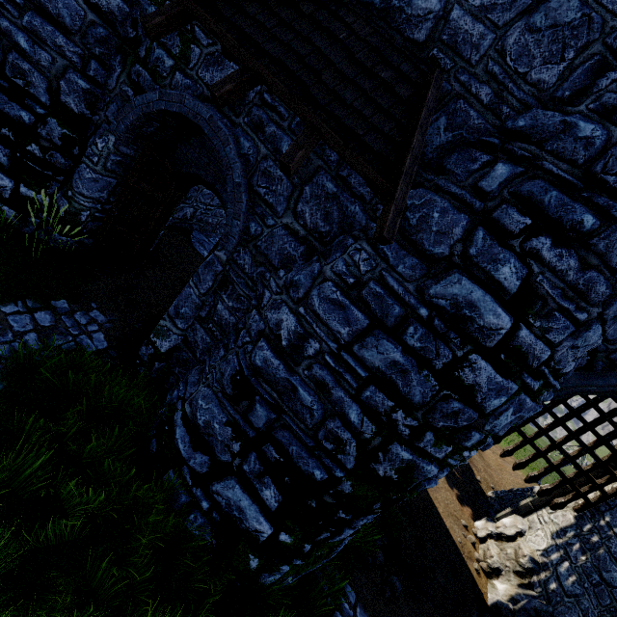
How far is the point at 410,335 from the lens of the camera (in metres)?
3.48

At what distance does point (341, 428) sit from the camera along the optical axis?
3.86m

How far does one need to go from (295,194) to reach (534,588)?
12.0 m

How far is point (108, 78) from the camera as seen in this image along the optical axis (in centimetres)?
548

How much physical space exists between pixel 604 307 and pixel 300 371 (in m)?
3.47

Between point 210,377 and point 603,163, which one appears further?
point 210,377

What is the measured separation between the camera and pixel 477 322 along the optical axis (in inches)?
129

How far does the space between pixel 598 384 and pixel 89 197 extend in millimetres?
10550

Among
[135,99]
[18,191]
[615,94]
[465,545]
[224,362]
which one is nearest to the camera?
[615,94]

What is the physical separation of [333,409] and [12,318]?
5.30m

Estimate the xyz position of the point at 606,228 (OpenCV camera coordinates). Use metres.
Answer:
(2.99, -0.80, 3.09)

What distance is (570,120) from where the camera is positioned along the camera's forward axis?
10.3 feet

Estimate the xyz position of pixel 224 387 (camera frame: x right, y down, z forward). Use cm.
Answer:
(-126, 117, 460)

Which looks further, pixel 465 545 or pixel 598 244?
pixel 465 545

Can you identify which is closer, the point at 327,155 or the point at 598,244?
the point at 598,244

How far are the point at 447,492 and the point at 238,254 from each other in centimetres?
1213

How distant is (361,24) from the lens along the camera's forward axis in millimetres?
3693

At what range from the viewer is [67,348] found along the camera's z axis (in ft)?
17.1

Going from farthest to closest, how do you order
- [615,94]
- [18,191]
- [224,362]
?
[18,191], [224,362], [615,94]

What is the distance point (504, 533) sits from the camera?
10320 mm

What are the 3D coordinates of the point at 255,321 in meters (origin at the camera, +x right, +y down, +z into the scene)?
(-0.79, 0.20, 4.65)

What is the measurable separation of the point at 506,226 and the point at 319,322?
2307 mm

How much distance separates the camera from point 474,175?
3473mm
